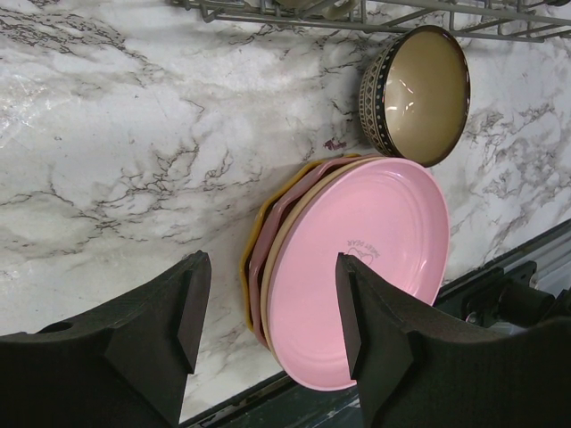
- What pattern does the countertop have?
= It has a marble-like pattern of dark veins on a pale background.
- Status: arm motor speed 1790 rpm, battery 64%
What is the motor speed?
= The arm motor speed is 1790 rpm.
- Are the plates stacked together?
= Yes, they are stacked.
- Where along the depth axis is the pink plate at pixel <393, 223>, counting from the camera? Give it in centimeters. Leave out the unit.
= 31.0
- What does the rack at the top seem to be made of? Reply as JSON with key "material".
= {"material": "metal"}
